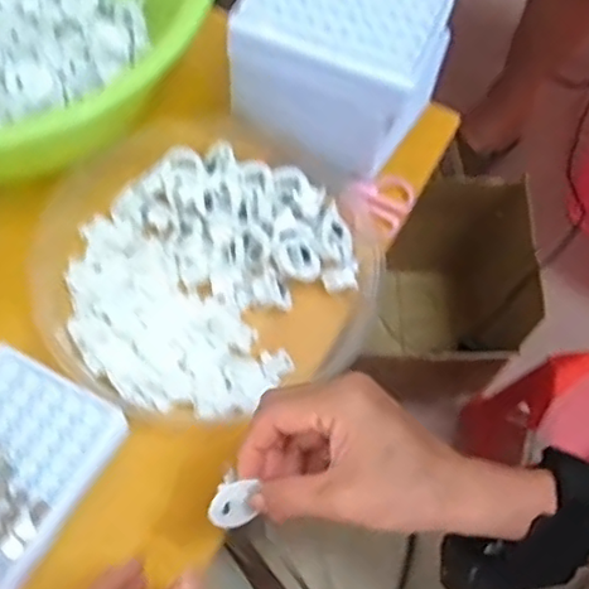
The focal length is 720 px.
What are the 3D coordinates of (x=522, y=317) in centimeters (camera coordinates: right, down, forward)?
(31.6, 3.5, 101.8)

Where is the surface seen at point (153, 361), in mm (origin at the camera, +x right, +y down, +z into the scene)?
(-95, 45, 474)

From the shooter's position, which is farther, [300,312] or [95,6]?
[95,6]

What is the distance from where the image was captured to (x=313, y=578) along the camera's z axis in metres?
0.494

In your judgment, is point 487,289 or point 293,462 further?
point 487,289

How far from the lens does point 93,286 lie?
1.639 feet

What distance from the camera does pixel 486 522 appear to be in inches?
13.28

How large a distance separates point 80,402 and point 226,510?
0.138 meters

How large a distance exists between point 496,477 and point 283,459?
0.354 ft

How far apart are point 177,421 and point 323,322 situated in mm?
127

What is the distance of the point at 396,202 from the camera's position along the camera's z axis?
1.840 feet

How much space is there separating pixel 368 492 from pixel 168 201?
29.3cm

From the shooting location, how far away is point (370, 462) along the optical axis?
33.5cm

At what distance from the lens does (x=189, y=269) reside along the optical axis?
0.523m

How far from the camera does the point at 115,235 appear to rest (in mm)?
527

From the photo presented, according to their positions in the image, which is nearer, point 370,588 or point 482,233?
point 370,588

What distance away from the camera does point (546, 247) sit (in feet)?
3.606

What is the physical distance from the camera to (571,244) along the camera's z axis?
1092mm

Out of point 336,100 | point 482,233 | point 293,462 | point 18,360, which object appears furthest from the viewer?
point 482,233

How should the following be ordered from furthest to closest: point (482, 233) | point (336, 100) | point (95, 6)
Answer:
point (482, 233), point (95, 6), point (336, 100)

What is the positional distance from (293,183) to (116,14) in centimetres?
20.8

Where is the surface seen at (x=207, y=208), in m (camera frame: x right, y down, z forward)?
(-0.064, -0.061, 0.535)
